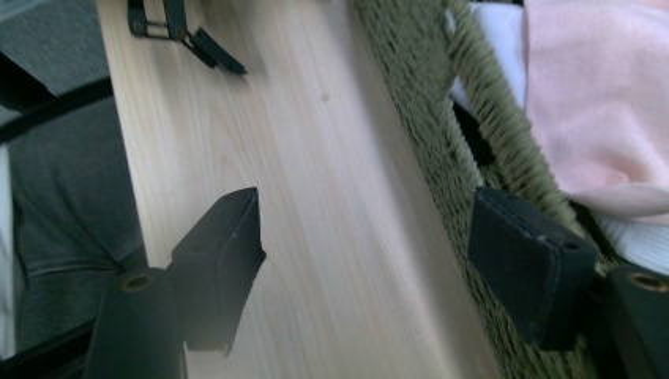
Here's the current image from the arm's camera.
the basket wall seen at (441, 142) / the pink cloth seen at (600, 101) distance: 3 inches.
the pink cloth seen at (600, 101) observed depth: 7 inches.
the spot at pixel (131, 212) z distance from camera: 14 inches.
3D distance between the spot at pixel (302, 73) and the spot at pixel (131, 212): 9 inches.
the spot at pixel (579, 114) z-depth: 7 inches.
